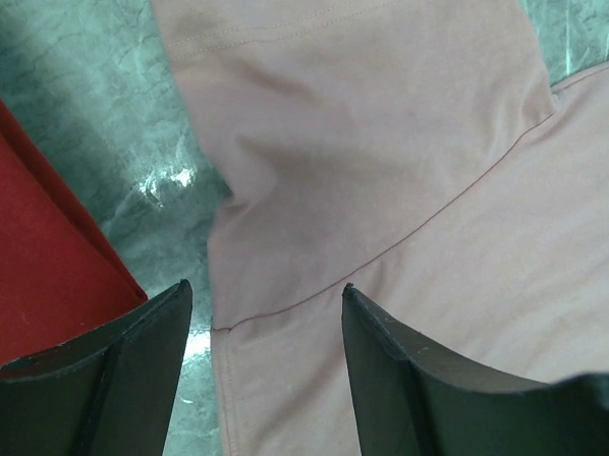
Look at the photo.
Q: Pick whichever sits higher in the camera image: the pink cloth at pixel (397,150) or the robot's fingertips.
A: The pink cloth at pixel (397,150).
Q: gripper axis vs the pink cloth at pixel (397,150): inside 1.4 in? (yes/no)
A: No.
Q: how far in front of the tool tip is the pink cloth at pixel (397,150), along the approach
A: 9.6 cm.
